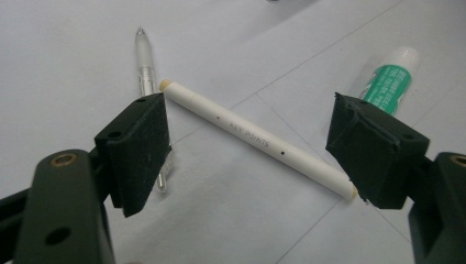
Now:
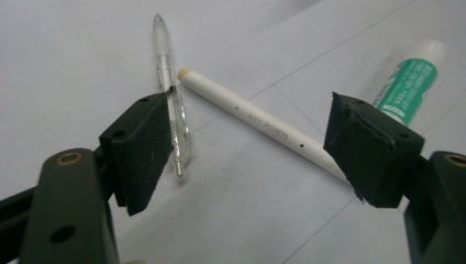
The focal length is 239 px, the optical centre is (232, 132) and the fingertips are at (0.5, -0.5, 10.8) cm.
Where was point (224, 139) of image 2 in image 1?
[206, 149]
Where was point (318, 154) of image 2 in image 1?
[299, 161]
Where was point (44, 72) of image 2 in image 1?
[25, 87]
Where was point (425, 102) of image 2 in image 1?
[401, 107]
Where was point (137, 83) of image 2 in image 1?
[120, 95]
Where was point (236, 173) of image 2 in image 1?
[219, 182]
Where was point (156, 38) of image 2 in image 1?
[138, 51]
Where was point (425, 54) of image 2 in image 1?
[400, 60]
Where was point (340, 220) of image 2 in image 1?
[322, 226]
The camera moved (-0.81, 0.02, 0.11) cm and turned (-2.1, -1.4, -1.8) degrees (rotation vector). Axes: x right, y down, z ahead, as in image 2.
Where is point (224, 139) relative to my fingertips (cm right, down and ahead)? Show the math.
Match in image 1: (206, 149)
Lens distortion: small
Without the rotation = (206, 149) rotated by (2.1, 1.4, 1.8) degrees = (212, 139)
Shift in x = 212 - 224 = -12 px
Pixels from centre = 212 - 232 = -20 px
Depth = (focal length × move right - pixels from centre × move ahead) / shift = (239 × (-0.81) - (-20) × 0.11) / (-12) = (-193.59 - (-2.2)) / (-12) = -191.39 / (-12) = 15.9 cm
Right of the camera = (x - centre x) × depth / focal length = (224 - 232) × 15.9 / 239 = -0.5 cm
Down from the camera = (y - centre y) × depth / focal length = (139 - 132) × 15.9 / 239 = 0.5 cm
Offset = (right, down, depth) - fingertips = (-0.5, 0.5, 15.9) - (0.5, -0.5, 10.8) = (-1.0, 1.0, 5.1) cm
Would closing now pinch that exact spot? no
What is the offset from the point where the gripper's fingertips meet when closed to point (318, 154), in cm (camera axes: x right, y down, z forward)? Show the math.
Match in image 1: (299, 161)
Lens distortion: small
Without the rotation = (299, 161) rotated by (2.1, 1.4, 1.8) degrees = (304, 155)
Shift in x = 304 - 318 = -14 px
Pixels from centre = 304 - 232 = 72 px
Depth = (focal length × move right - pixels from centre × move ahead) / shift = (239 × (-0.81) - 72 × 0.11) / (-14) = (-193.59 - 7.92) / (-14) = -201.51 / (-14) = 14.4 cm
Right of the camera = (x - centre x) × depth / focal length = (318 - 232) × 14.4 / 239 = 5.2 cm
Down from the camera = (y - centre y) × depth / focal length = (154 - 132) × 14.4 / 239 = 1.3 cm
Offset = (right, down, depth) - fingertips = (5.2, 1.3, 14.4) - (0.5, -0.5, 10.8) = (4.7, 1.8, 3.6) cm
Would closing now pinch that exact spot? no
